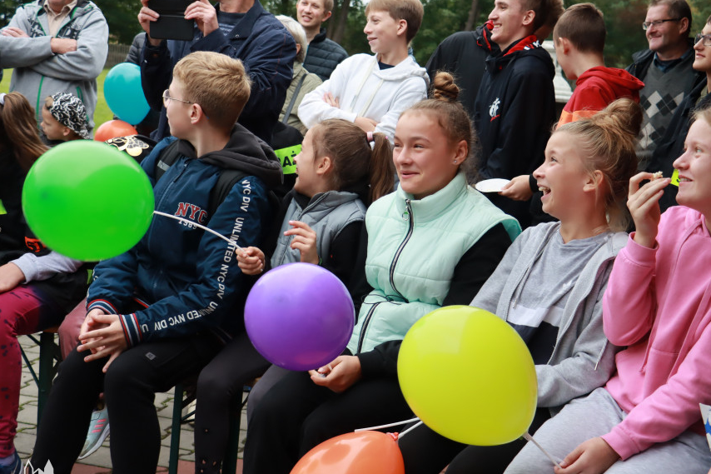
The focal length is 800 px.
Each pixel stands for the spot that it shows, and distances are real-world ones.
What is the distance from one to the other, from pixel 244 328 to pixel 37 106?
3096 millimetres

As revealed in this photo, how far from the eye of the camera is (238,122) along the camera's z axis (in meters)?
3.93

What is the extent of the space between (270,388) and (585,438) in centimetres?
110

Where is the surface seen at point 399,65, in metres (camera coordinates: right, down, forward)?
(0.23, -0.92, 4.33)

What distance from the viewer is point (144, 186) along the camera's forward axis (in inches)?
100

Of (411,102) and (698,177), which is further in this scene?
(411,102)

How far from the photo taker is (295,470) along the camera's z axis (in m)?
2.34

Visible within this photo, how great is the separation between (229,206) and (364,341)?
2.46 feet

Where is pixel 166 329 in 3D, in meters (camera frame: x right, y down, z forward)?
(-0.70, 0.34, 2.96)

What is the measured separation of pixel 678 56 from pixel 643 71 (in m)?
0.20

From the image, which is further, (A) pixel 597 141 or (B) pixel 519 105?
(B) pixel 519 105

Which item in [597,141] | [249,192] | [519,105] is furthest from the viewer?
[519,105]

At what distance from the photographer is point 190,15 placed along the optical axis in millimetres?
3921

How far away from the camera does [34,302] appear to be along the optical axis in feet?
10.7

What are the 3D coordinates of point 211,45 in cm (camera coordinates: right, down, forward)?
(-72, -96, 399)

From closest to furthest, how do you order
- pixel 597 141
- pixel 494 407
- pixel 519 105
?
1. pixel 494 407
2. pixel 597 141
3. pixel 519 105

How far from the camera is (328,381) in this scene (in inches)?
105

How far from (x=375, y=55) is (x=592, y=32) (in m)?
1.15

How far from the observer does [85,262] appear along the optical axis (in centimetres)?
348

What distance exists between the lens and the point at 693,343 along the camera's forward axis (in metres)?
2.24

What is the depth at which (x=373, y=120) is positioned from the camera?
4200 millimetres

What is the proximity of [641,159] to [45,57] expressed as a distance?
3.86 meters

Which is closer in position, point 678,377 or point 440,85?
point 678,377
